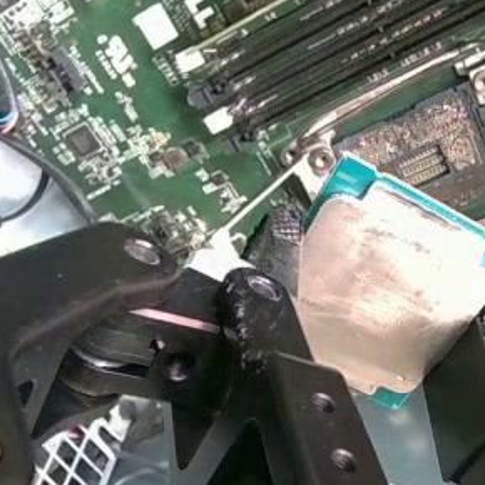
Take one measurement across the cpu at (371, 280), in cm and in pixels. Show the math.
True span ≈ 4.1 cm
Edge pixels: (302, 241), (462, 331)
Span in the image = sqrt((462 - 302)^2 + (331 - 241)^2) = 184 px
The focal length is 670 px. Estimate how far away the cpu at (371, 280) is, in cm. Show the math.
Depth = focal length * true span / span in the image = 670 * 4.1 / 184 = 14.9 cm
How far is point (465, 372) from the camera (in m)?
0.142
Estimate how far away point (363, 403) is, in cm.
32.7
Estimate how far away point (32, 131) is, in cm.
27.1
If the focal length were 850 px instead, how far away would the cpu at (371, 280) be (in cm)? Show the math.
Depth = focal length * true span / span in the image = 850 * 4.1 / 184 = 18.9 cm
